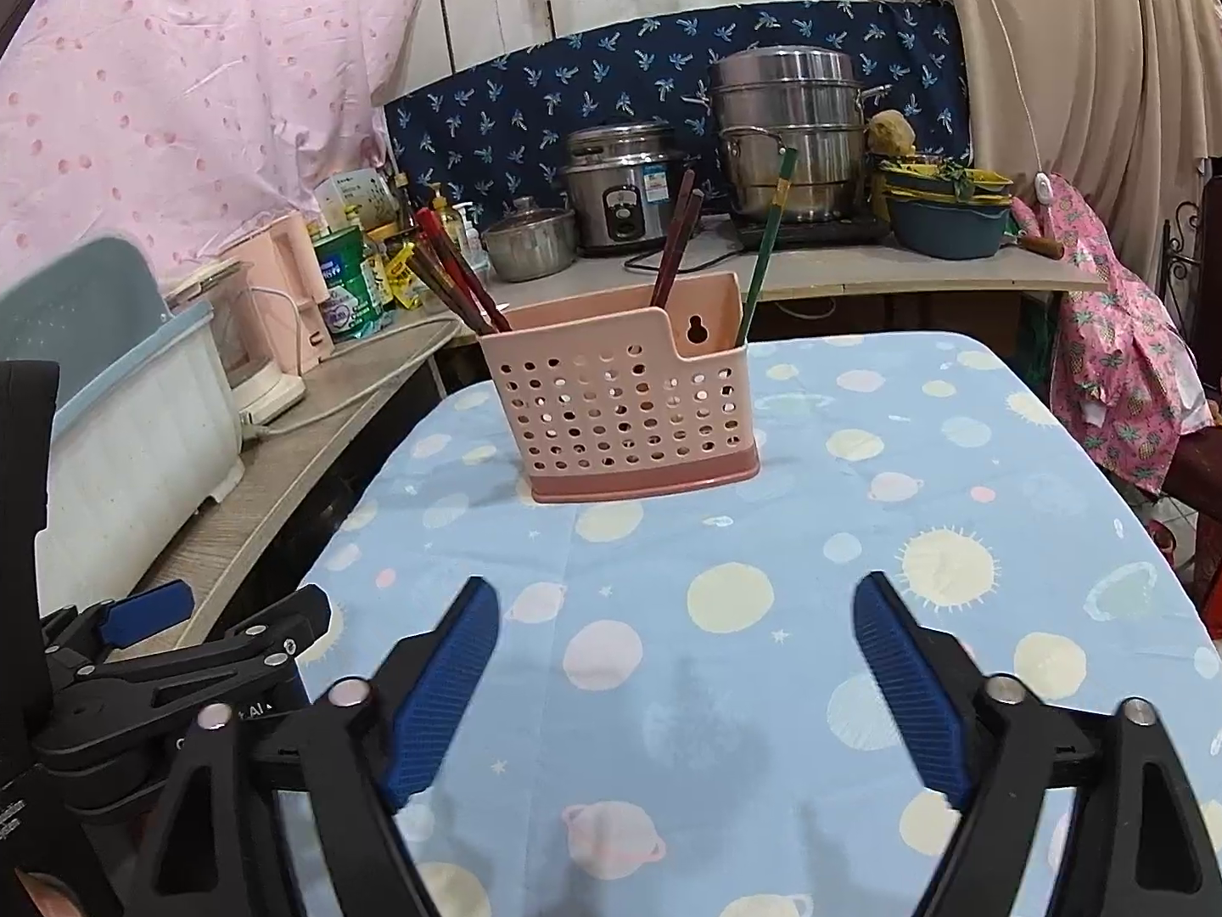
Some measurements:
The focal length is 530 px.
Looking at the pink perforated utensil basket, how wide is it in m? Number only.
0.178

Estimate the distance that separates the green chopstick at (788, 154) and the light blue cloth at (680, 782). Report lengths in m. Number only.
0.343

